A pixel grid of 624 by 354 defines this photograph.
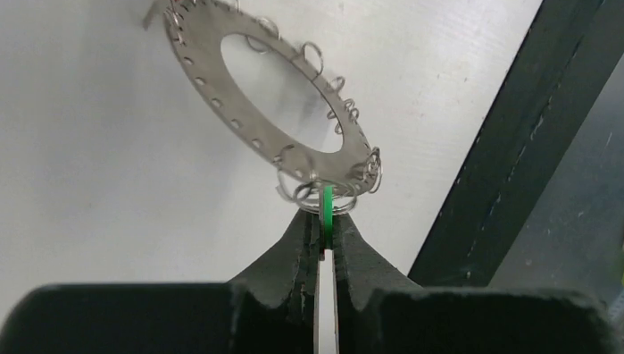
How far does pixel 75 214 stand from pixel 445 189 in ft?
1.04

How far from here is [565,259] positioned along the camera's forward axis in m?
0.52

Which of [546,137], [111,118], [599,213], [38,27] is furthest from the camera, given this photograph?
[599,213]

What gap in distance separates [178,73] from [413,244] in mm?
279

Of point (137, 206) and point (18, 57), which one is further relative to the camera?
point (137, 206)

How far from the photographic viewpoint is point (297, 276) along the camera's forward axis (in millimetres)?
82

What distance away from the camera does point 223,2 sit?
240mm

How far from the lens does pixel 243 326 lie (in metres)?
0.03

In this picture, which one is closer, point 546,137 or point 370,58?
point 370,58

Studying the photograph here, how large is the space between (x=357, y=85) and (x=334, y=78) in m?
0.02

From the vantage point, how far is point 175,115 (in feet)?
0.89

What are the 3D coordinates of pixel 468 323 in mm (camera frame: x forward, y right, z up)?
(31, 13, -12)

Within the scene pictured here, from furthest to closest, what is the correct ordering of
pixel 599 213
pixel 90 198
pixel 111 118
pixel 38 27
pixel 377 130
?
1. pixel 599 213
2. pixel 377 130
3. pixel 90 198
4. pixel 111 118
5. pixel 38 27

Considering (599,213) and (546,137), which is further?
(599,213)

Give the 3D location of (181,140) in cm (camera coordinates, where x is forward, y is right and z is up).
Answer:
(28.0, -9.2, 2.6)

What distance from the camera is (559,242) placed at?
494 mm

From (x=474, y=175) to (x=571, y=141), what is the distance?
0.13m

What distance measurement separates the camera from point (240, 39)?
0.851 ft

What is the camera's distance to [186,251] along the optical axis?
323 millimetres

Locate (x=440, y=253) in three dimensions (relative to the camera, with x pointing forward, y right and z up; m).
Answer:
(0.422, 0.142, -0.084)

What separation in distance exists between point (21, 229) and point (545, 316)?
328mm

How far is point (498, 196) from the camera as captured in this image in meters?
0.41

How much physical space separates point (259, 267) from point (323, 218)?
0.04 meters
